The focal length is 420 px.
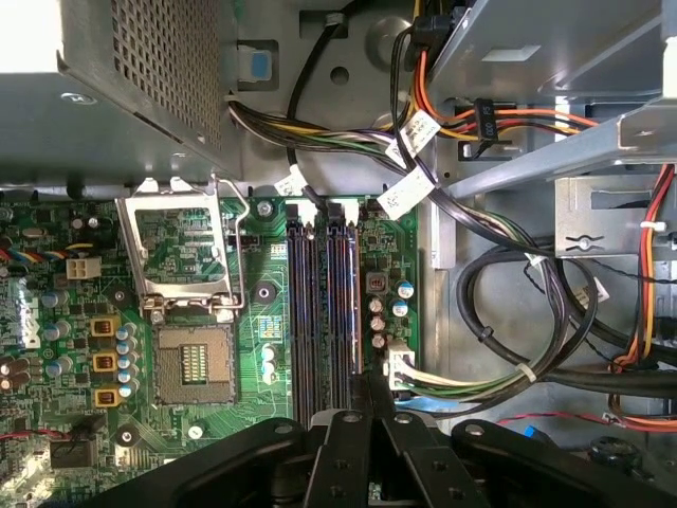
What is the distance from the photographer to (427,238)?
0.23 metres

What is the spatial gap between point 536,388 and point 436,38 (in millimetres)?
193

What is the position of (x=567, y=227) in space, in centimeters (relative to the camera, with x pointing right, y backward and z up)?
(9.7, -17.7, 1.3)

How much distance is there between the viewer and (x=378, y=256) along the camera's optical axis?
8.62 inches

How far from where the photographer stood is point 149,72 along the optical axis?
4.26 inches

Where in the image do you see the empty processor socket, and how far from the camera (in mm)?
(195,364), 219 mm

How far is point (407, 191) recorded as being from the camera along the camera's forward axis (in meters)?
0.19

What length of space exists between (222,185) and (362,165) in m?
0.07

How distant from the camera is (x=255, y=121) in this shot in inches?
7.98

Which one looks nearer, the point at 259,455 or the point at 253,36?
the point at 259,455

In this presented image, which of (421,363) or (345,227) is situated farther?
(421,363)

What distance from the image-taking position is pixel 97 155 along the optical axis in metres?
0.14

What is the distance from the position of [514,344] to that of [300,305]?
0.12 metres

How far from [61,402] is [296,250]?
14.9 centimetres

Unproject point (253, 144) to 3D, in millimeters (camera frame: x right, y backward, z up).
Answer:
(-46, -222, 61)

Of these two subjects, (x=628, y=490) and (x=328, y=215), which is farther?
(x=328, y=215)

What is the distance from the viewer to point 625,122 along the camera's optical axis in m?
0.08

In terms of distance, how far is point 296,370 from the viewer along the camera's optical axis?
8.49 inches
